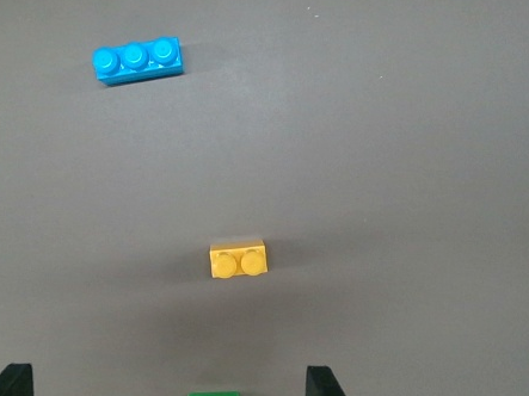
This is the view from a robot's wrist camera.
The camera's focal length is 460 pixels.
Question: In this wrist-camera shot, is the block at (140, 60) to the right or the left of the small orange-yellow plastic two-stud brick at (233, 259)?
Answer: Left

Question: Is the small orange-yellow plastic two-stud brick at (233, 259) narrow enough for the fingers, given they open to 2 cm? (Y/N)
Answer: N

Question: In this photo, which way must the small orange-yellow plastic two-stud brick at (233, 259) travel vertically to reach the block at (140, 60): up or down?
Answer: Up

